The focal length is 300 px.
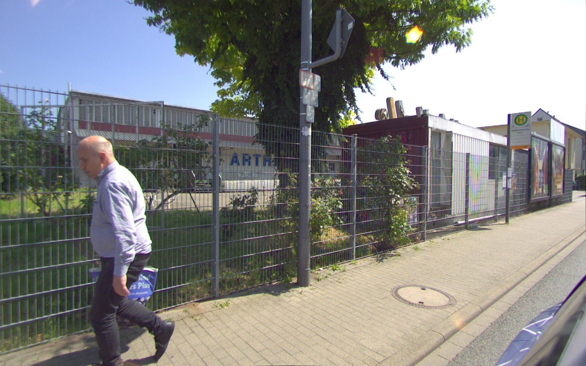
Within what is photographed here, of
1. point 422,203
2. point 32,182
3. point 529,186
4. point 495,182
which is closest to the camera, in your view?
point 32,182

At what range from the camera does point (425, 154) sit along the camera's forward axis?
6710 millimetres

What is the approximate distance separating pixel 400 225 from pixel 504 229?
4496 millimetres

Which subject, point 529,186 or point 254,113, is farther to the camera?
point 529,186

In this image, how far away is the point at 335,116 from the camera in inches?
304

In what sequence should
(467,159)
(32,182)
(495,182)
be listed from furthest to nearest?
(495,182)
(467,159)
(32,182)

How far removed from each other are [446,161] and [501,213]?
137 inches

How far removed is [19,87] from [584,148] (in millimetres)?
65340

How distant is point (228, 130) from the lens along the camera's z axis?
34.5 meters

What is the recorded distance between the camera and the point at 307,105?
386cm

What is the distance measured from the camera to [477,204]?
8705 millimetres

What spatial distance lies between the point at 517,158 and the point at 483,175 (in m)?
4.12

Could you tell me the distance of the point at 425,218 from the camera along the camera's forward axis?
7908 millimetres

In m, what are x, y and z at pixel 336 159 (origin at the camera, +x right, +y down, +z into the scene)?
(0.74, -0.30, 4.69)

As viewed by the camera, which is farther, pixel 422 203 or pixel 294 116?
pixel 294 116

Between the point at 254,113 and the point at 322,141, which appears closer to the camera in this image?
the point at 322,141

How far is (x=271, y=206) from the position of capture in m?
4.10

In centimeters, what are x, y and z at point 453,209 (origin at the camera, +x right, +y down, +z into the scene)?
(455, 80, 838)

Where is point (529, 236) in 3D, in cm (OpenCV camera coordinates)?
(596, 136, 750)

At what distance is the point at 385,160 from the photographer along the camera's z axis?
5.74 m

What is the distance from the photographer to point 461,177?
30.2 ft

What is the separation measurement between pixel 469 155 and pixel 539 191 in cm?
756

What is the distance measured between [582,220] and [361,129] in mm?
8489
